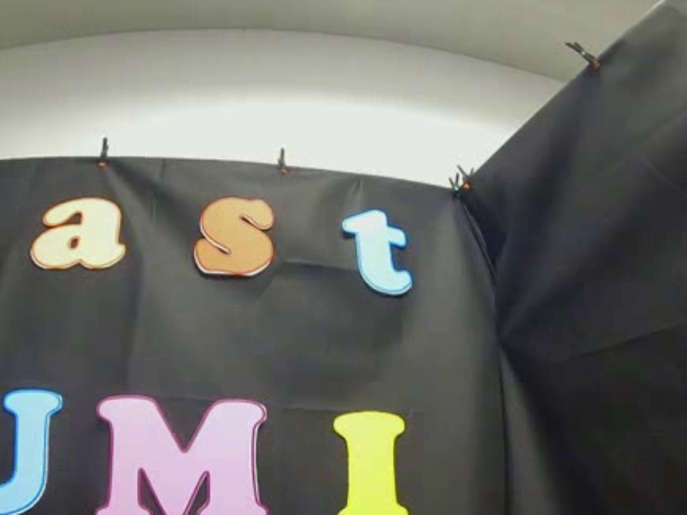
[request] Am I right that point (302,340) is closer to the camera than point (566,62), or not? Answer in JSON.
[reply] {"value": true}
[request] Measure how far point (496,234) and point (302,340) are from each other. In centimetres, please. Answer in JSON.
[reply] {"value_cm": 62.5}
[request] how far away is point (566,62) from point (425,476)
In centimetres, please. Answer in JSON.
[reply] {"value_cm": 294.1}
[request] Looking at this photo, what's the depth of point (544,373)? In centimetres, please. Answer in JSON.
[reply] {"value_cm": 102.4}
